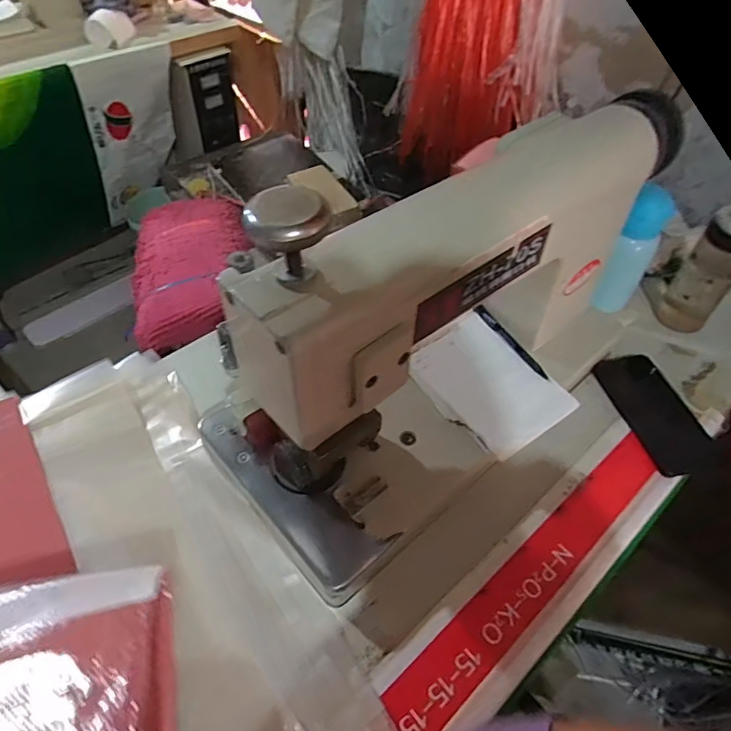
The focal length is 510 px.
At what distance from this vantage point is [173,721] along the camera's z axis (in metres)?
0.387

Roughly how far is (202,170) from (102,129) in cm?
27.0

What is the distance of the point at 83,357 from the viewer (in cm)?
163.6

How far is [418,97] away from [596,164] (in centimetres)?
52.3

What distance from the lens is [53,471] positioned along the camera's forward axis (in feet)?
1.724

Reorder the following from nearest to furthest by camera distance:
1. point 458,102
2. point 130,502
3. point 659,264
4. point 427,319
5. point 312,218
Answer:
point 312,218, point 427,319, point 130,502, point 659,264, point 458,102

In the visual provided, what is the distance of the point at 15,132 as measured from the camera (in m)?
1.289

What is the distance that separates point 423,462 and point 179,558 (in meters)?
0.258

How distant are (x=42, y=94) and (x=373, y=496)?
1.347 metres

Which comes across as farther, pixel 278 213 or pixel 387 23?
pixel 387 23

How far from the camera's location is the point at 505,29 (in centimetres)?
91.7

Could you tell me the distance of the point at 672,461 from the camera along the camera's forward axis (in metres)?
0.933

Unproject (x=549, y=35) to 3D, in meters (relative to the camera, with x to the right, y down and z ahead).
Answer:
(0.337, -0.603, 0.940)

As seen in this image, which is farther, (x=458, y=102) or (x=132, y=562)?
(x=458, y=102)

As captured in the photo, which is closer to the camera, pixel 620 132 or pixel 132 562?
pixel 132 562

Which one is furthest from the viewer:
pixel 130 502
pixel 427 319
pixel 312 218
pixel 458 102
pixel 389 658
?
pixel 458 102

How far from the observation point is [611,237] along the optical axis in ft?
2.189

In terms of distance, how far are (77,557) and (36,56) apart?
4.286 feet

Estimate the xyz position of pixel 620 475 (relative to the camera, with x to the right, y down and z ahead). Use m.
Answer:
(0.285, 0.123, 0.577)

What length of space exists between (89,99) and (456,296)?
134.2 cm

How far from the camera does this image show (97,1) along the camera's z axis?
1314 millimetres

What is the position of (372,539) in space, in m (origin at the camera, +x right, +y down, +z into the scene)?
(0.006, 0.160, 0.472)

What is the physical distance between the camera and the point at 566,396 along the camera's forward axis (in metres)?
0.578
